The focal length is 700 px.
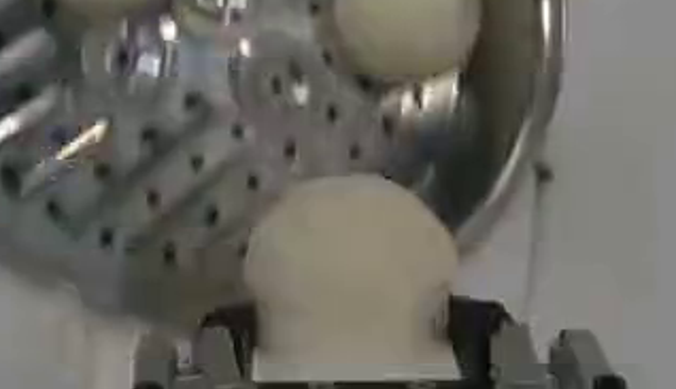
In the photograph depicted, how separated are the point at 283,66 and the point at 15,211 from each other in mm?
134

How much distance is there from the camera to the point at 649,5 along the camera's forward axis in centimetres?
63.2

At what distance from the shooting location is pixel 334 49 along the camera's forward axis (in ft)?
1.11

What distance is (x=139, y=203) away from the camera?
29.3 centimetres

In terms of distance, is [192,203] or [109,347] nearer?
[192,203]

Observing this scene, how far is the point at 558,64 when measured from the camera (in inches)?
12.44

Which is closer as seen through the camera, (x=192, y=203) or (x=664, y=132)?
(x=192, y=203)

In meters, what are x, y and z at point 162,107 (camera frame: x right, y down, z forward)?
(-0.077, -0.038, 0.300)

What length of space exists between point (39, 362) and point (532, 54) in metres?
0.32

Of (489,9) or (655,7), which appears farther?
(655,7)

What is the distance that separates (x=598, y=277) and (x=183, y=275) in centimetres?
40.1

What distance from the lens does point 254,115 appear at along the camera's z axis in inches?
12.57

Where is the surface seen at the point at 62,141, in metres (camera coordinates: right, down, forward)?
(-0.113, -0.022, 0.280)

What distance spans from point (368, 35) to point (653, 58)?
41.0cm

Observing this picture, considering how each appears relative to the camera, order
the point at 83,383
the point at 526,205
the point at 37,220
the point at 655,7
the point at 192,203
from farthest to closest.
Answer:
the point at 655,7, the point at 526,205, the point at 83,383, the point at 192,203, the point at 37,220

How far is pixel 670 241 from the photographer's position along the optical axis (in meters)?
0.62

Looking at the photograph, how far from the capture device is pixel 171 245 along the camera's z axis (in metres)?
0.30

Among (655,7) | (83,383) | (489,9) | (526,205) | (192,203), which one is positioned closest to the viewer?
(192,203)

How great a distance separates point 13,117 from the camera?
0.893 feet

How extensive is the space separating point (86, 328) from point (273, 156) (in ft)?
0.60

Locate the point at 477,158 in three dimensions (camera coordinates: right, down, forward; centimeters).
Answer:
(6.6, -1.7, 33.1)

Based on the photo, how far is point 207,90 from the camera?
31.0cm
